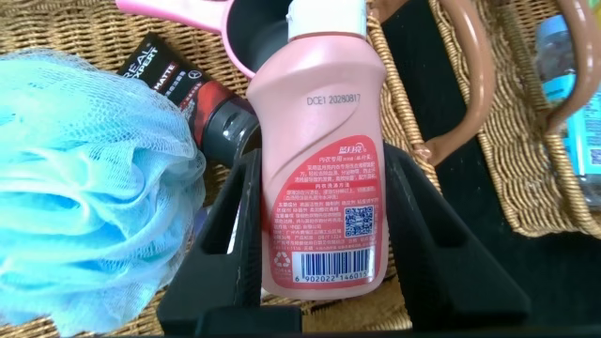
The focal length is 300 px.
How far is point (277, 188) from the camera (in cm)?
10.1
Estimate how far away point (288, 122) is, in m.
0.099
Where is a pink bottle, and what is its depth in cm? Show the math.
Pixel: (315, 84)
Endpoints: (263, 150), (382, 148)
Size in the image = sqrt((382 - 263)^2 + (150 - 148)^2) = 119 px
Actual size: about 4.1 cm
Depth = focal length * actual size / size in the image = 300 * 4.1 / 119 = 10.3 cm
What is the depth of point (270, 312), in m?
0.064
